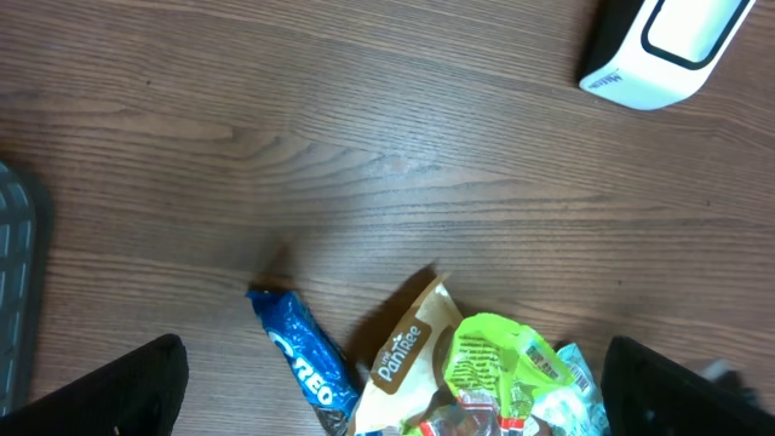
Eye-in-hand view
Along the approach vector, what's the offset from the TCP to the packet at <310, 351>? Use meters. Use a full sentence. Along where the gripper points, the separation between its tips and the packet at <310, 351> is 0.174 m.
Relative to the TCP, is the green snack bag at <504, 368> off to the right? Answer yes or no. yes
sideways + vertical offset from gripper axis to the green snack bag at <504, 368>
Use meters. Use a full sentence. In the gripper's own frame, pointing the fingers straight at the green snack bag at <504, 368> calls for a shift of 0.091 m right and 0.170 m down.
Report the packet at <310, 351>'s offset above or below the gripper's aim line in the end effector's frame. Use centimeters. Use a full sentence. The TCP, moving up or down in the gripper's own frame to center on the packet at <310, 351>, needs to go 17.1 cm down.
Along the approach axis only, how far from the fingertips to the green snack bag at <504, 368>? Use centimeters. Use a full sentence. Ignoring sideways offset, the green snack bag at <504, 368> is ahead of the fingertips along the gripper's axis by 15.5 cm.
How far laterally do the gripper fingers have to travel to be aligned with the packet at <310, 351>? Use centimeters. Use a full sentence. The TCP must translate sideways to align with the packet at <310, 351>, by 6.5 cm left.
